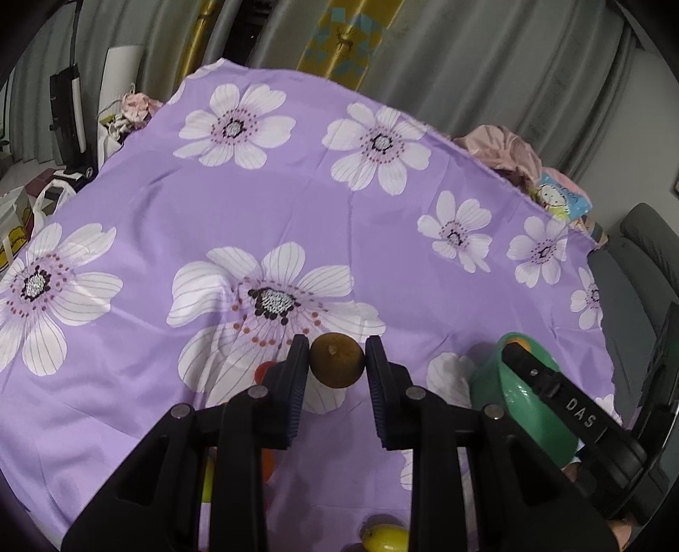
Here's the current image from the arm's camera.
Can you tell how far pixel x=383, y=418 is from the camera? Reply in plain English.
From the viewpoint of this photo, pixel x=383, y=418 is 7.3 cm away.

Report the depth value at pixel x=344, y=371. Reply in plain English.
From where the picture was taken, pixel x=344, y=371 is about 11.0 cm away.

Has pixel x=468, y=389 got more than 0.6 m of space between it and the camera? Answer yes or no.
no

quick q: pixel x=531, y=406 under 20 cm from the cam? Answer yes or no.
no

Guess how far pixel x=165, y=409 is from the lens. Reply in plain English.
The estimated depth of pixel x=165, y=409 from the camera is 13.9 cm.

